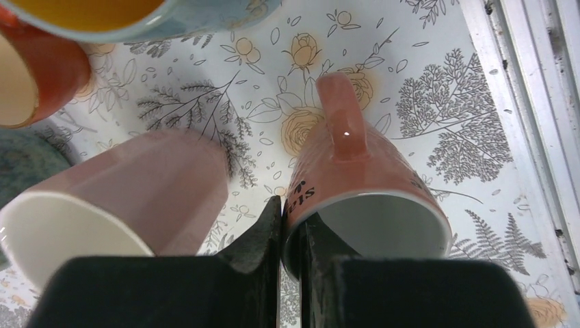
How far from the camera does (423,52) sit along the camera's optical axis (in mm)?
172

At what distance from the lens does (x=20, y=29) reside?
0.524 feet

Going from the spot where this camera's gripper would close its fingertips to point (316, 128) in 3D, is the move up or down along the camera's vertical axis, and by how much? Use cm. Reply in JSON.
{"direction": "up", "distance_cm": 4.4}

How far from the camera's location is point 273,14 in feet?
0.580

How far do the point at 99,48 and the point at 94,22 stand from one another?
14.8 centimetres

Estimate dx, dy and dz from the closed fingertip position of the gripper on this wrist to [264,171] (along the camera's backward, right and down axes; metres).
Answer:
(-0.076, -0.021, -0.015)

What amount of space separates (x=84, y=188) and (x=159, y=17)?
7.9 centimetres

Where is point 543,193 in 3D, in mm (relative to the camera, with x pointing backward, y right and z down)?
(-203, 174, 18)

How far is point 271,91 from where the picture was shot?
0.197 metres

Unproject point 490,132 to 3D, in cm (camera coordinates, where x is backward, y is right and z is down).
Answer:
(-18.4, 12.5, -2.2)

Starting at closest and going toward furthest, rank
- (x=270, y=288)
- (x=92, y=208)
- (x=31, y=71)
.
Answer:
(x=270, y=288) < (x=92, y=208) < (x=31, y=71)

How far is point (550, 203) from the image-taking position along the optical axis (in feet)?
0.676

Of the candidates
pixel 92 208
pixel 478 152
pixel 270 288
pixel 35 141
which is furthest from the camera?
pixel 35 141

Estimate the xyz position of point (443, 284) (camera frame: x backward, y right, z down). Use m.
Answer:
(-0.032, 0.016, 0.013)

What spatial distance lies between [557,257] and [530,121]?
11.4cm

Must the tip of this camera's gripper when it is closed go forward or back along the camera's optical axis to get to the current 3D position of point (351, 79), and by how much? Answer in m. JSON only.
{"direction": "forward", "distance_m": 0.036}

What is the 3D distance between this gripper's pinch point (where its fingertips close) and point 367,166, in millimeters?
49

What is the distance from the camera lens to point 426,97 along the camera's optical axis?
0.182 m

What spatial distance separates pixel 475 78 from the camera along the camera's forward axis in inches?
6.80

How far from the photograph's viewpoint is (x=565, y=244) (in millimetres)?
216

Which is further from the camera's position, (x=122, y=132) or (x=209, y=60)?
(x=122, y=132)

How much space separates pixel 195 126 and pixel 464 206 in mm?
202

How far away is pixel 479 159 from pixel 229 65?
176 mm

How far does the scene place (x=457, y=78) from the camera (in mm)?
174

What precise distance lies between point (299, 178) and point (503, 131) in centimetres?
14.1

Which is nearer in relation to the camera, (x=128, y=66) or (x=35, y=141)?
(x=128, y=66)
